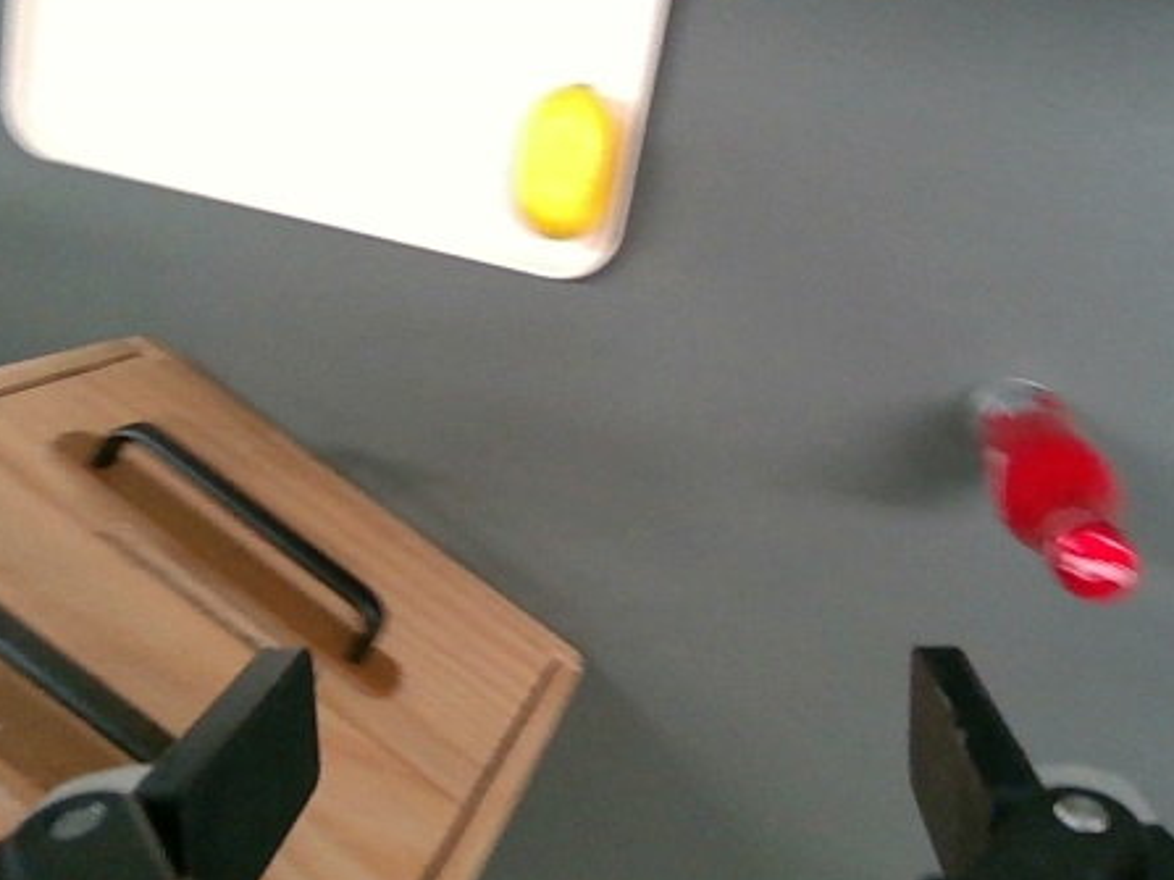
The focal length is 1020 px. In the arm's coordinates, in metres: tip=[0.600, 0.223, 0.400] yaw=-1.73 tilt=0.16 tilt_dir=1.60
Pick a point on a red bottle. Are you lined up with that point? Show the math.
Red bottle: at (1054, 495)
Going straight down, the gripper lands at: (772, 295)
Offset right in the image ~ 0.123 m
Offset up in the image ~ -0.061 m
Image right, in the arm's axes = (cos(yaw), sin(yaw)) = (cos(-1.73), sin(-1.73)) = (-0.159, -0.987)
Image up, in the arm's axes = (-sin(yaw), cos(yaw)) = (0.987, -0.159)
Move = offset right * image right + offset up * image up = 0.123 * (-0.159, -0.987) + (-0.061) * (0.987, -0.159) = (-0.080, -0.112) m
Target = tip + move = (0.600, 0.223) + (-0.080, -0.112) = (0.520, 0.111) m
Distance to move = sqrt((-0.080)**2 + (-0.112)**2) = 0.138 m
Lined up (within 0.02 m)? 0.138 >= 0.02, so no
